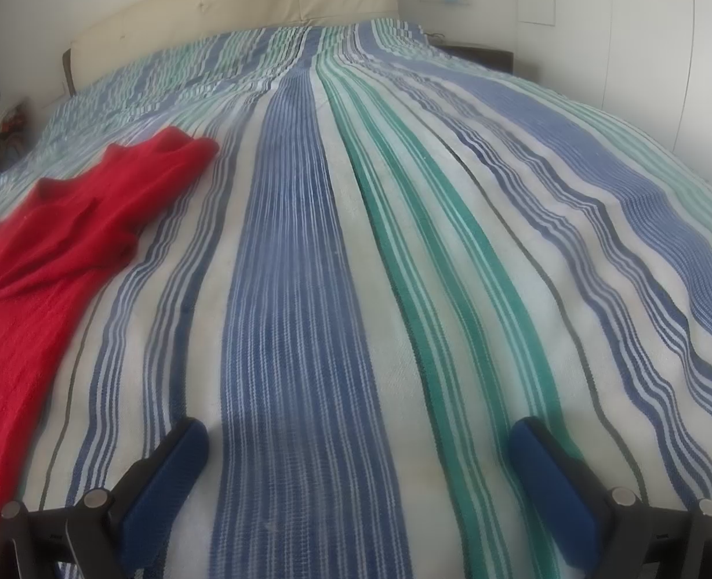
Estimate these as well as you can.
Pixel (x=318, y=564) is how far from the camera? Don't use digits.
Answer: seven centimetres
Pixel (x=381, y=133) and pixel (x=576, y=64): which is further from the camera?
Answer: pixel (x=576, y=64)
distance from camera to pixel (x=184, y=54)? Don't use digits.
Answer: one hundred eleven centimetres
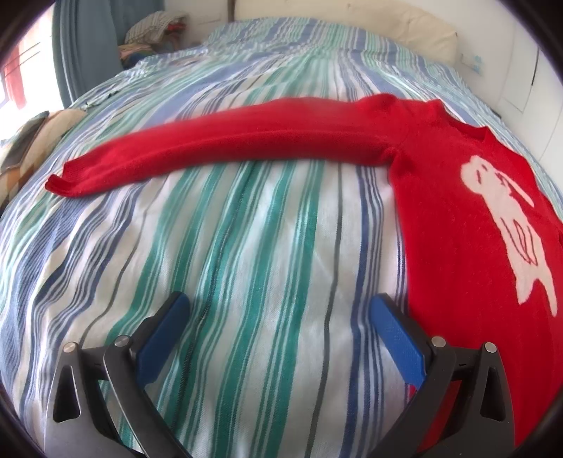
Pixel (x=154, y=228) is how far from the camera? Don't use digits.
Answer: eleven centimetres
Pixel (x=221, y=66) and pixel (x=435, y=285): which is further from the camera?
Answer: pixel (x=221, y=66)
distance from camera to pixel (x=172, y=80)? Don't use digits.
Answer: thirty-two centimetres
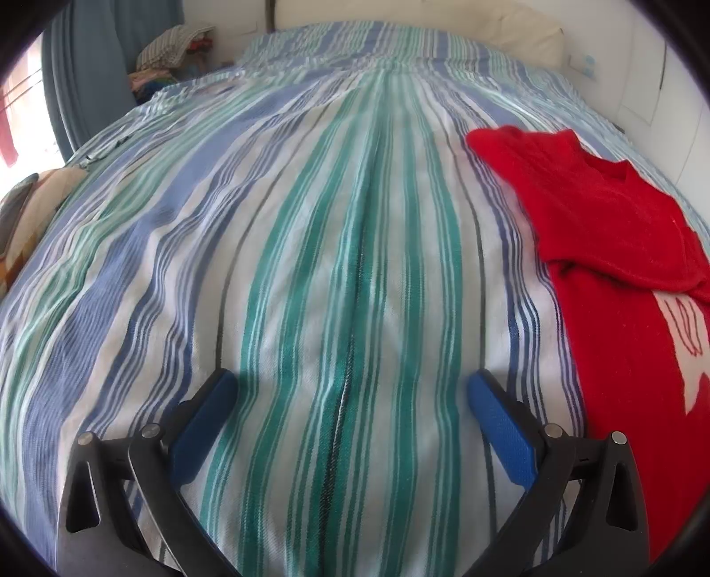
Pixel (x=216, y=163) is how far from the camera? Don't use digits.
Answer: nineteen centimetres
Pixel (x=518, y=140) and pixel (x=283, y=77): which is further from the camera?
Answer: pixel (x=283, y=77)
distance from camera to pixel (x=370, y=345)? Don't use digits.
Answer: nine centimetres
